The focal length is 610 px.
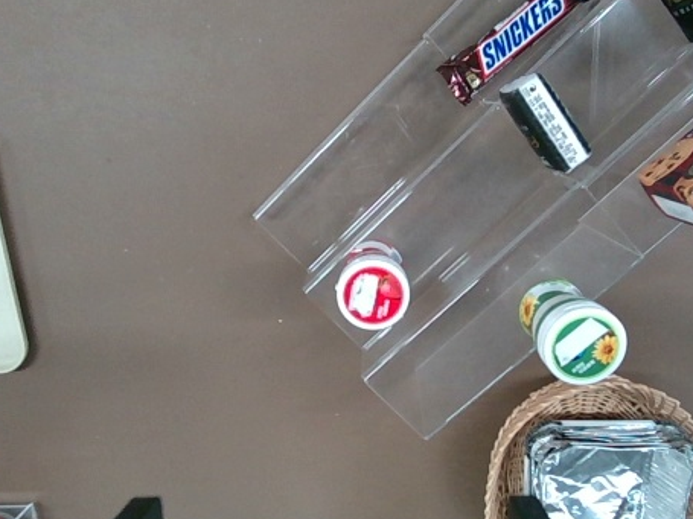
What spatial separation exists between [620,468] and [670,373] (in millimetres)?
115

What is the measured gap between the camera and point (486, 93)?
53.6 centimetres

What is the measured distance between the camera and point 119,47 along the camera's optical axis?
1.826 feet

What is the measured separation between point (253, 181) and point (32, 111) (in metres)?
0.204

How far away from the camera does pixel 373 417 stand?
0.625 metres

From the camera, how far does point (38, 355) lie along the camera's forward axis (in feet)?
2.069

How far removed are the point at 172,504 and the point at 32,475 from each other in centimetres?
15.1

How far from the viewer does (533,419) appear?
0.587m

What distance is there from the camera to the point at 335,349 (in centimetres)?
61.4

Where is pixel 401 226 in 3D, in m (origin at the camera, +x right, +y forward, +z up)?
(0.053, 0.583, 0.032)

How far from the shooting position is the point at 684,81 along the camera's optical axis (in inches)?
20.75

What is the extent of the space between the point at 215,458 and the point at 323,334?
18.6 centimetres

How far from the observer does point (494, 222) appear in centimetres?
57.9

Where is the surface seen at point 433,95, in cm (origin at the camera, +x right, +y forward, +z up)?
(7.9, 55.2, 14.8)

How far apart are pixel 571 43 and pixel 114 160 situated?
0.422 metres

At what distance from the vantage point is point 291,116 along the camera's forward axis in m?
0.563

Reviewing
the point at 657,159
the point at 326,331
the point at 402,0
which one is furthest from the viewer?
the point at 326,331

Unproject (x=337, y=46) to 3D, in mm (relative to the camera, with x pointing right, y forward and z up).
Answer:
(-8, 548, 188)

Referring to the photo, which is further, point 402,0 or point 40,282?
point 40,282

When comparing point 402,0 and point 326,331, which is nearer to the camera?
point 402,0

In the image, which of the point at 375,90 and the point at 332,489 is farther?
the point at 332,489

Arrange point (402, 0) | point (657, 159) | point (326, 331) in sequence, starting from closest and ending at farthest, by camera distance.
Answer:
point (657, 159)
point (402, 0)
point (326, 331)

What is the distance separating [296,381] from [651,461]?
353 millimetres
